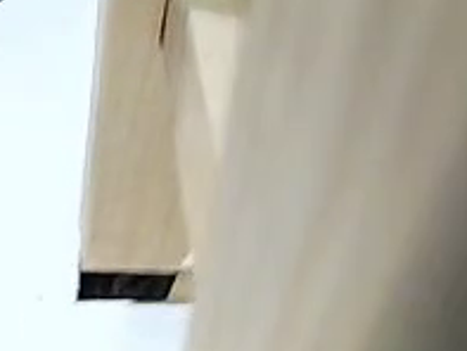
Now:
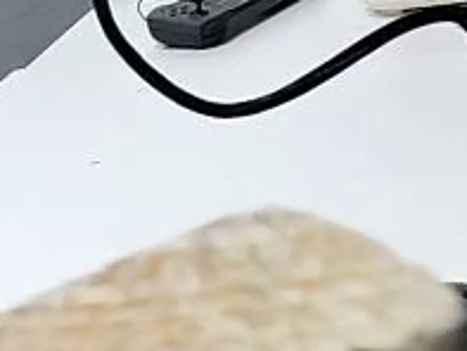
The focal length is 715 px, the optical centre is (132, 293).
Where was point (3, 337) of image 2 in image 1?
moved
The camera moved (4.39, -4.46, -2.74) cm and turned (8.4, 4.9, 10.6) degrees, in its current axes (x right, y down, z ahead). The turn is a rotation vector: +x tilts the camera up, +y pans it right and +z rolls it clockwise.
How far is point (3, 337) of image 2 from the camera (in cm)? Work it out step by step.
In image 1: it moved, so can't triangulate
Depth: about 7.4 cm
